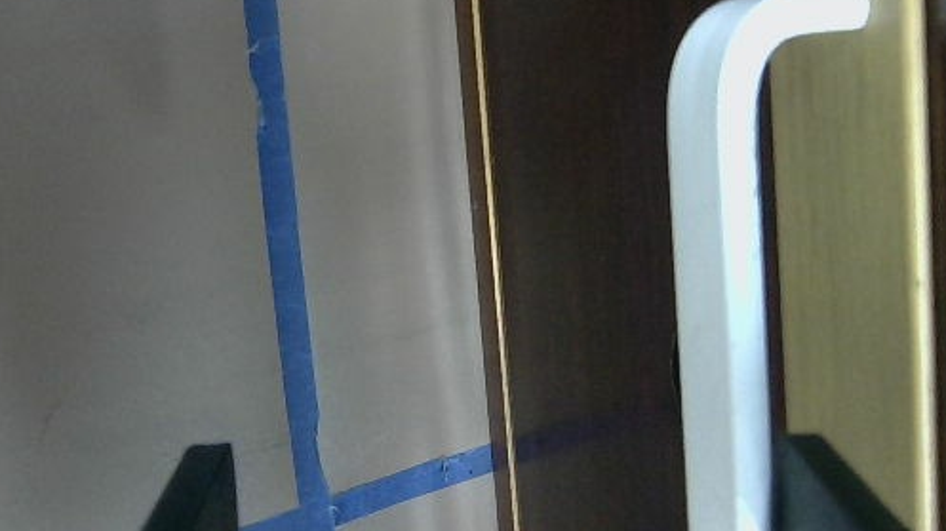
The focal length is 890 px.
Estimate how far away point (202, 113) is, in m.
0.267
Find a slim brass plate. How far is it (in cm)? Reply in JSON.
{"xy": [851, 134], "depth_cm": 15.5}
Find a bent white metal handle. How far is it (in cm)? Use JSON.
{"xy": [728, 44], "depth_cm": 14.1}
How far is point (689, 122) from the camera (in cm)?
14.5
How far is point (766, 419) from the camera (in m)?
0.141
